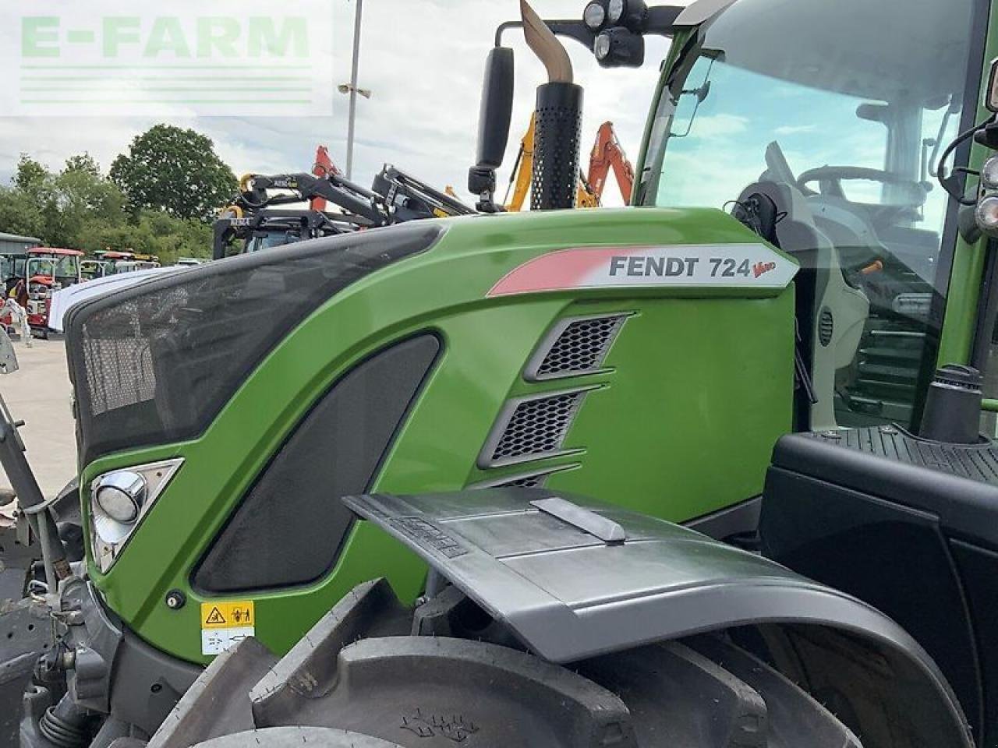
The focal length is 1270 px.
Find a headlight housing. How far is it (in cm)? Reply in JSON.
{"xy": [124, 506], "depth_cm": 321.4}
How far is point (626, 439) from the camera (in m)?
3.48
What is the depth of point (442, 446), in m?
3.27
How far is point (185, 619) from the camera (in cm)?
323.6
